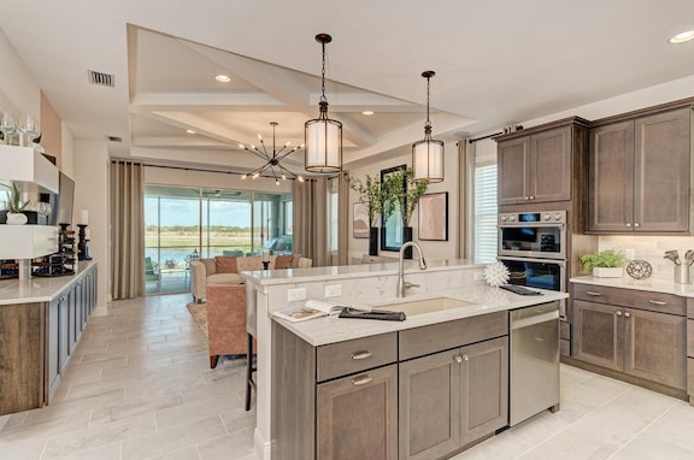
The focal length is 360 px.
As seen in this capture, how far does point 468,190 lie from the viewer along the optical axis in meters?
5.17

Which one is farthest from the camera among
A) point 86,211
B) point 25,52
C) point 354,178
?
point 354,178

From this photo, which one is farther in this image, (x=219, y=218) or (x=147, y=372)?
(x=219, y=218)

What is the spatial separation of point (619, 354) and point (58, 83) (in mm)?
5848

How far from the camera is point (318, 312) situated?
2073mm

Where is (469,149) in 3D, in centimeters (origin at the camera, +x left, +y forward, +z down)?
(-178, 521, -116)

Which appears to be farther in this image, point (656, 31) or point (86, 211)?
point (86, 211)

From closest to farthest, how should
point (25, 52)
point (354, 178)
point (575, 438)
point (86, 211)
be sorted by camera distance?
point (575, 438) → point (25, 52) → point (86, 211) → point (354, 178)

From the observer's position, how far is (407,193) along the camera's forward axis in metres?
5.66

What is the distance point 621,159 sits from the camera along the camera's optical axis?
3496 millimetres

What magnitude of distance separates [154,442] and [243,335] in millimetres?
1314

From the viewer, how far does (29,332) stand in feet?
7.80

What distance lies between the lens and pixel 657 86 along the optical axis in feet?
11.3

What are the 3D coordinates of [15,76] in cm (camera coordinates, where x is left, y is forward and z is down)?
(263, 290, -122)

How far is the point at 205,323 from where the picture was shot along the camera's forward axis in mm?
5299

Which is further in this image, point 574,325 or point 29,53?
point 574,325

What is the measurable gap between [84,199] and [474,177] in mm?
5924

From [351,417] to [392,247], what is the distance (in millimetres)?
5184

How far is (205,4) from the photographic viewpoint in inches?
88.0

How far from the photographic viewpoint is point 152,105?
178 inches

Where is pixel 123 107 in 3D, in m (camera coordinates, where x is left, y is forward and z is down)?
(2.54, 4.16, -1.39)

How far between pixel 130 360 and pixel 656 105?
19.1 feet

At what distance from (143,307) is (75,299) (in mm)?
3180
